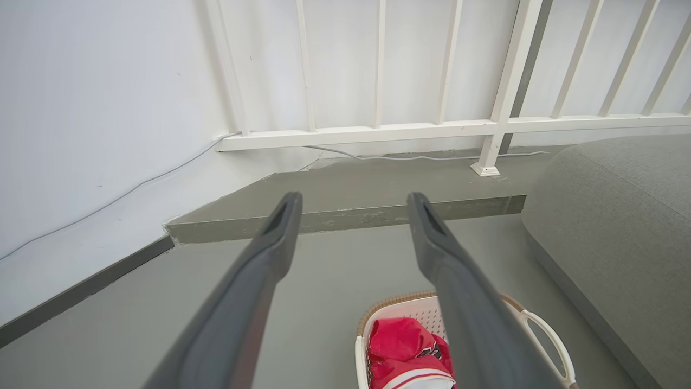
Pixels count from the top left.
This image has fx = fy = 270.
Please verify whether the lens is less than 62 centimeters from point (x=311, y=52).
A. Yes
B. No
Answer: B
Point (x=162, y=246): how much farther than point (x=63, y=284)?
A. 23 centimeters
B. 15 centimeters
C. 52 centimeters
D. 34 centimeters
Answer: B
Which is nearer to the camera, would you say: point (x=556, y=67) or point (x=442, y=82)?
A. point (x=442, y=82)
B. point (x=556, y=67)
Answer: A
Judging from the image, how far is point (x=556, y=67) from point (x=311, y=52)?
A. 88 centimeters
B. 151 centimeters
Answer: A
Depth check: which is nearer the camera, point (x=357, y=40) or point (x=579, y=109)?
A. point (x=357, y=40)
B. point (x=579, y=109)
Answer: A
